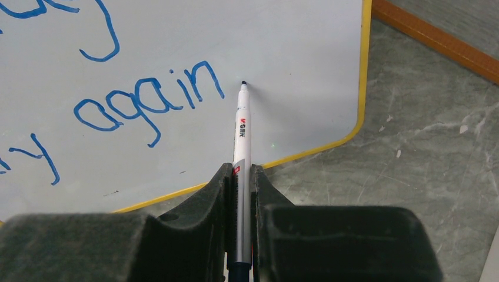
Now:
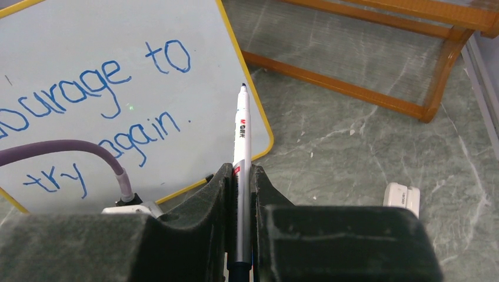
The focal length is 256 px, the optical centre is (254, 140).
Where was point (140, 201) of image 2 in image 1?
hidden
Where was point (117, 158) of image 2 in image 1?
[110, 131]
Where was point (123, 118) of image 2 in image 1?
[125, 65]
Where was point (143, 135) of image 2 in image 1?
[160, 98]
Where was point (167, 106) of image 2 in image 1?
[210, 51]
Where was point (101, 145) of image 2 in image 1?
[82, 107]
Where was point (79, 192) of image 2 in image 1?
[46, 177]
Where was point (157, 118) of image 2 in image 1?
[189, 72]
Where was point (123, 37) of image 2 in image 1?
out of view
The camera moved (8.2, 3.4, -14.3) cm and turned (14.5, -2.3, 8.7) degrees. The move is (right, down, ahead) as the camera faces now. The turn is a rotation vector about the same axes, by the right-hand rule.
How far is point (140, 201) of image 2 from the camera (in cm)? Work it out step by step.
In image 1: hidden, so can't triangulate
Depth ≈ 26.9 cm
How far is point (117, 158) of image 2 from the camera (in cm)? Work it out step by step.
In image 1: (110, 131)
Lens distortion: small
Corrected for the turn = (110, 131) rotated by (-14.5, 2.3, -8.7) degrees = (124, 218)
Shift in y = 218 - 158 = 60 px
Pixels from centre = 218 - 140 = 78 px
Depth = (focal length * move down - pixels from centre * move ahead) / shift = (256 * 3.4 - 78 * (-14.3)) / 60 = (870.4 - (-1115.4)) / 60 = 1985.8 / 60 = 33.1 cm
